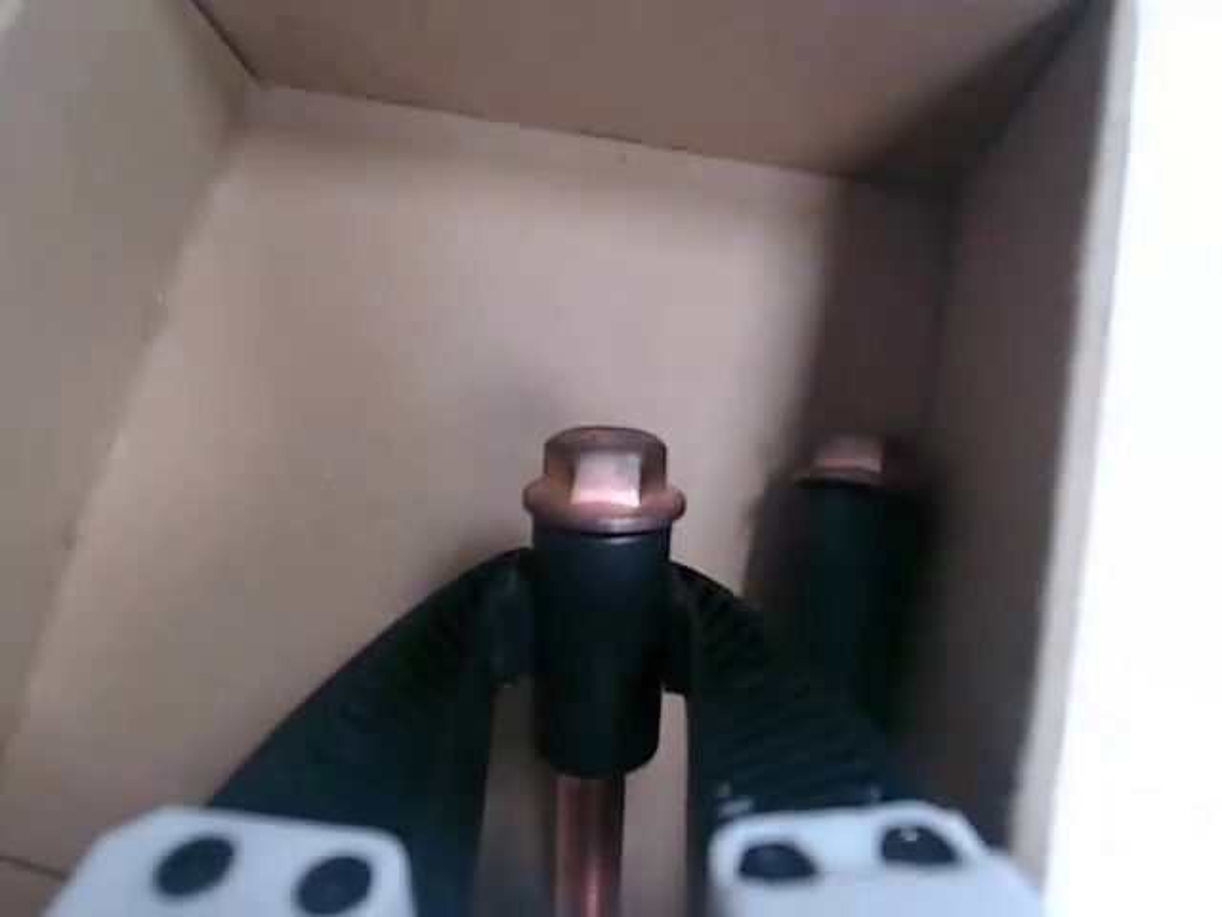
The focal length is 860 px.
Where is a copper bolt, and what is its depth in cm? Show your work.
Location: (604, 486)
Edge pixels: (604, 426), (604, 532)
Apparent size = 532 - 426 = 106 px
True size ≈ 1.5 cm
Distance from the camera = focal length × true size / apparent size = 860 × 1.5 / 106 = 12.2 cm
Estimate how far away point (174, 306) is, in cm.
18.0
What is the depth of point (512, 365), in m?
0.172
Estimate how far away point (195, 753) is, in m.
0.155
